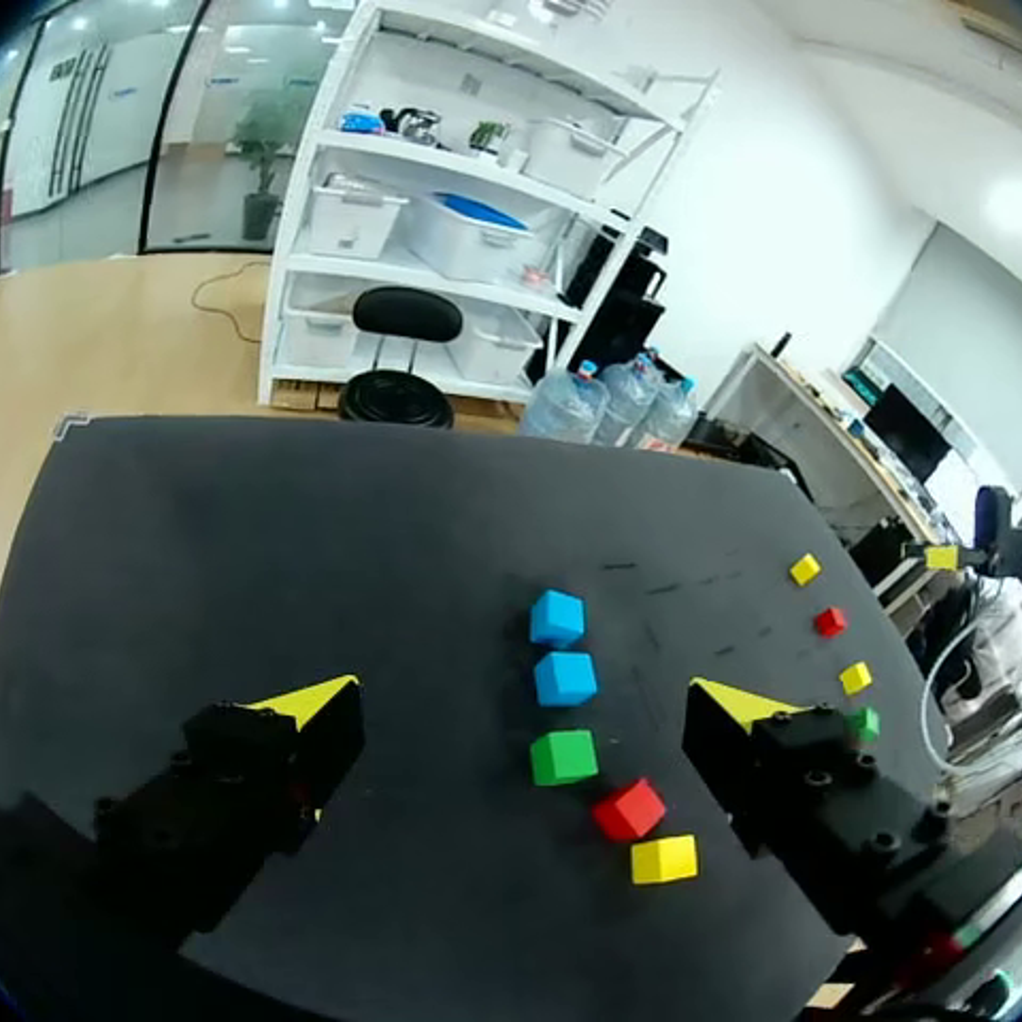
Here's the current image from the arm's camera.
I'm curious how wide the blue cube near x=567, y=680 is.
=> 4.1 centimeters
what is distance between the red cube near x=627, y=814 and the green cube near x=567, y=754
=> 5.6 centimeters
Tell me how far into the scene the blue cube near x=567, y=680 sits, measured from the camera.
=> 28.2 centimeters
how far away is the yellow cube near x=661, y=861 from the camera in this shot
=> 20.9 centimeters
